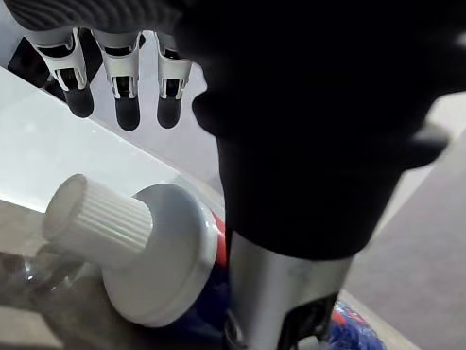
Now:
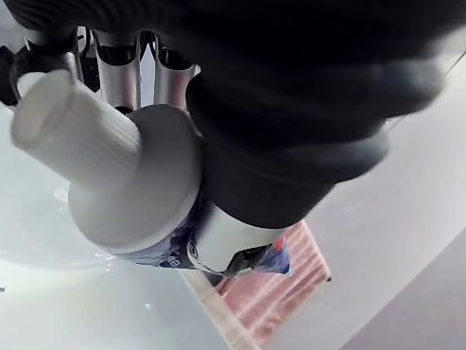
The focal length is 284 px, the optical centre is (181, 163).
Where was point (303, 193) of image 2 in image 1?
on the gripper
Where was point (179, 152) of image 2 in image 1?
moved
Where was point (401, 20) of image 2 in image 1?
on the gripper
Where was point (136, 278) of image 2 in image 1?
hidden
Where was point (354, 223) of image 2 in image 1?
hidden
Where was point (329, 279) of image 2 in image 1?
hidden
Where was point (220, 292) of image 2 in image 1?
hidden
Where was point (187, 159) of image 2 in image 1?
moved
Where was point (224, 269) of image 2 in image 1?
on the gripper
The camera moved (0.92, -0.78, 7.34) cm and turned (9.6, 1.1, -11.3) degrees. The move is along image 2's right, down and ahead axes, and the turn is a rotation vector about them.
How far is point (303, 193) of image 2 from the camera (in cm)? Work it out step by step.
Same point in image 1: it moves with the camera, so can't triangulate
Depth ~ 7.0 cm
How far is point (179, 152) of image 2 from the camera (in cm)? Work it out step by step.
Same point in image 1: it moved, so can't triangulate
Depth ~ 8.6 cm
